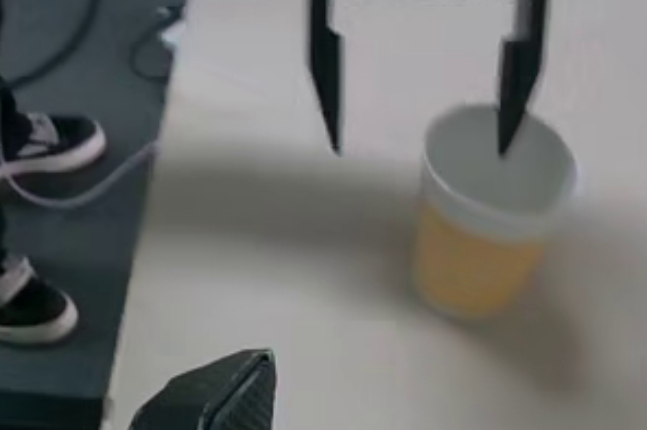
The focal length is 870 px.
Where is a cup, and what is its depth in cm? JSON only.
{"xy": [479, 210], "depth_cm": 36.4}
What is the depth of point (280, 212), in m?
0.450
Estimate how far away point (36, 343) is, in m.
1.191
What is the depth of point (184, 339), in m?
0.393
